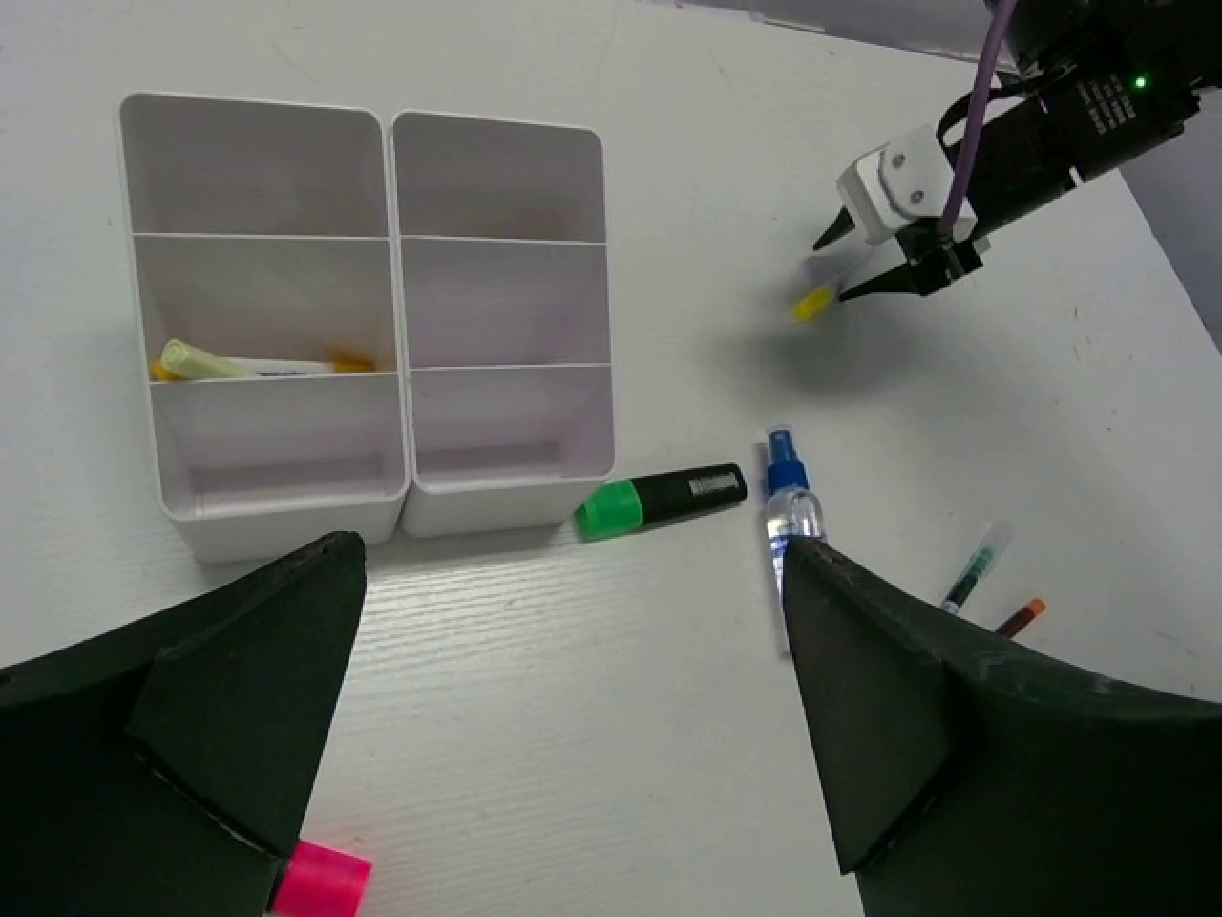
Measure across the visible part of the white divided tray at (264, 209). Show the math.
True size ≈ 18.3 cm
Edge pixels: (358, 110), (389, 535)
Size in pixels = √((389 - 358)² + (535 - 110)²) = 426 px
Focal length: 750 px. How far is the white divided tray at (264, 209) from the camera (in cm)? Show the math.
Distance = focal length · true size / size in pixels = 750 · 18.3 / 426 = 32.2 cm
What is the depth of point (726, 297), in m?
0.51
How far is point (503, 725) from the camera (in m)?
0.36
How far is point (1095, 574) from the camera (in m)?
0.52
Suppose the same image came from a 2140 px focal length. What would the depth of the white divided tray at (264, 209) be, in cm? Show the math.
Distance = focal length · true size / size in pixels = 2140 · 18.3 / 426 = 91.9 cm
